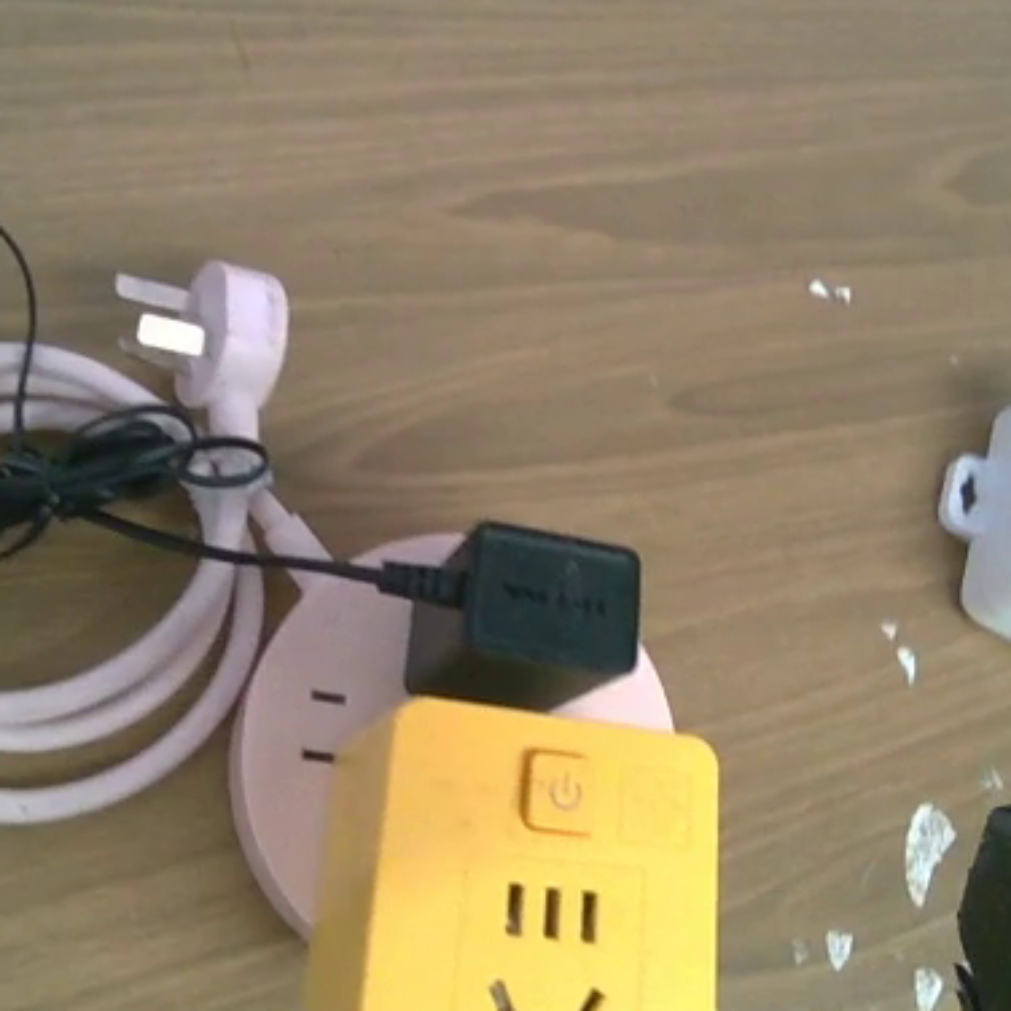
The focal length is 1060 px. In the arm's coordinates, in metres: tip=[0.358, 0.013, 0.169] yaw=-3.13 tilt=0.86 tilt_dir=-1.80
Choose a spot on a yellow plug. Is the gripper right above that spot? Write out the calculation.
Yellow plug: at (520, 888)
Where the gripper would land: (329, 904)
Gap right in the picture ≈ 0.029 m
Gap up in the picture ≈ 0.002 m
Picture right, in the arm's axes = (cos(yaw), sin(yaw)) = (cos(-3.13), sin(-3.13)) = (-1.000, -0.012)
Picture up, in the arm's axes = (-sin(yaw), cos(yaw)) = (0.012, -1.000)
Move = gap right · picture right + gap up · picture up = 0.029 · (-1.000, -0.012) + 0.002 · (0.012, -1.000) = (-0.029, -0.002) m
New position = tip + move = (0.358, 0.013) + (-0.029, -0.002) = (0.329, 0.011) m
Distance to move = √((-0.029)² + (-0.002)²) = 0.029 m
Lined up (within 0.02 m)? 0.029 ≥ 0.02, so no
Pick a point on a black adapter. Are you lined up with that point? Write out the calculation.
Black adapter: at (544, 627)
Where the gripper would land: (329, 904)
Gap right in the picture ≈ 0.038 m
Gap up in the picture ≈ 0.048 m
Picture right, in the arm's axes = (cos(yaw), sin(yaw)) = (cos(-3.13), sin(-3.13)) = (-1.000, -0.012)
Picture up, in the arm's axes = (-sin(yaw), cos(yaw)) = (0.012, -1.000)
Move = gap right · picture right + gap up · picture up = 0.038 · (-1.000, -0.012) + 0.048 · (0.012, -1.000) = (-0.037, -0.048) m
New position = tip + move = (0.358, 0.013) + (-0.037, -0.048) = (0.321, -0.035) m
Distance to move = √((-0.037)² + (-0.048)²) = 0.061 m
Lined up (within 0.02 m)? 0.061 ≥ 0.02, so no
